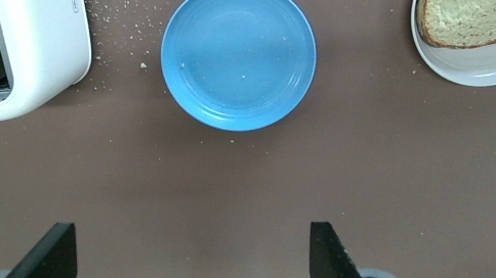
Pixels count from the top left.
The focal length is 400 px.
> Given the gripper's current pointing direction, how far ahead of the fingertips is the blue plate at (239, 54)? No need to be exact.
Around 15 in.
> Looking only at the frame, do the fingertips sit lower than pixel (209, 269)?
No.
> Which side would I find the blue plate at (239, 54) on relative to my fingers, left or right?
Right.
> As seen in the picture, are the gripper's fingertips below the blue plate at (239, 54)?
Yes.
